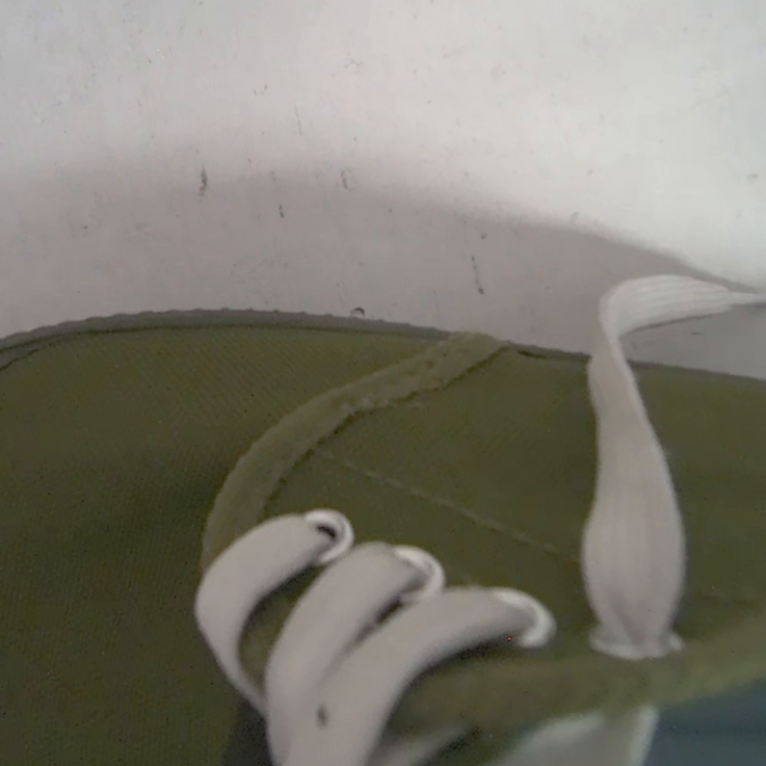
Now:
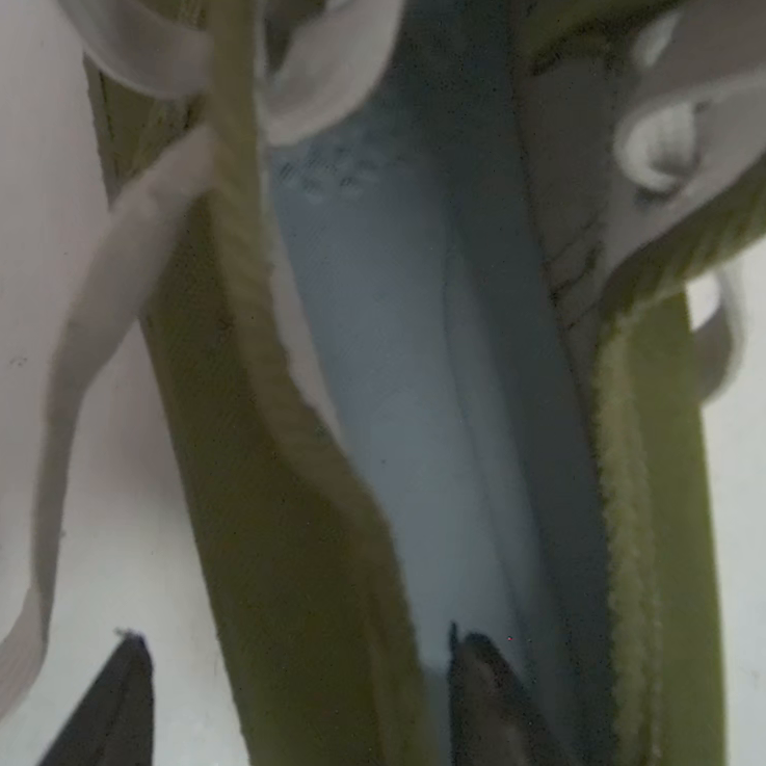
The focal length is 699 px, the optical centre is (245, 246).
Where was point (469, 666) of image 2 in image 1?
out of view
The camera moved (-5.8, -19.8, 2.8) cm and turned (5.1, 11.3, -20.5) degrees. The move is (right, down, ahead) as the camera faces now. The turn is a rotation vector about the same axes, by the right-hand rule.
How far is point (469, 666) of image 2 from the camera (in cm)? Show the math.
In image 1: out of view, so can't triangulate
Depth: about 8.2 cm
